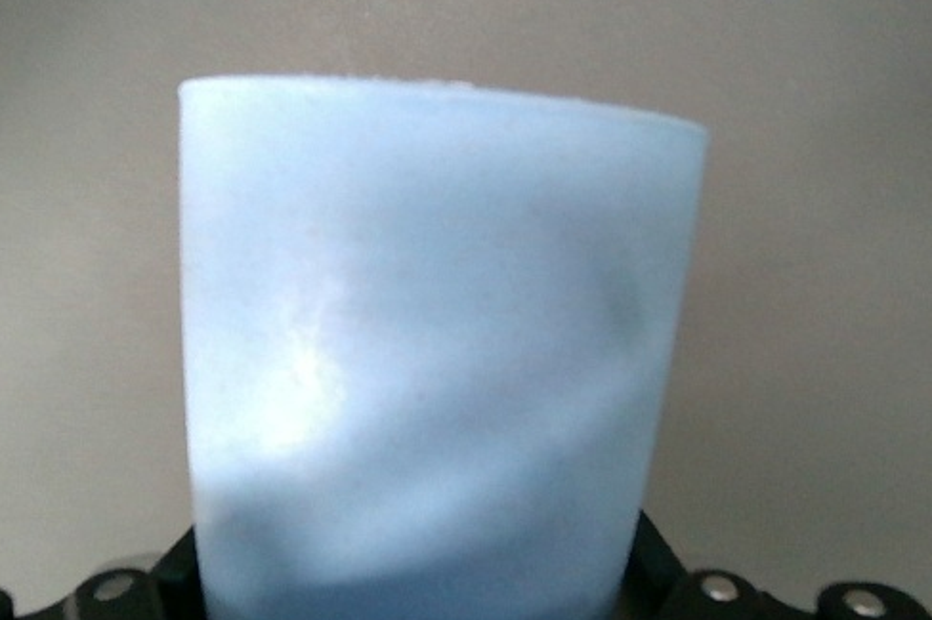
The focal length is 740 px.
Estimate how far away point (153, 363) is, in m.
0.55
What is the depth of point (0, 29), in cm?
45.6
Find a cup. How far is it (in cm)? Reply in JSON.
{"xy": [434, 271], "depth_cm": 8.1}
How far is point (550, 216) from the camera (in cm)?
8.2
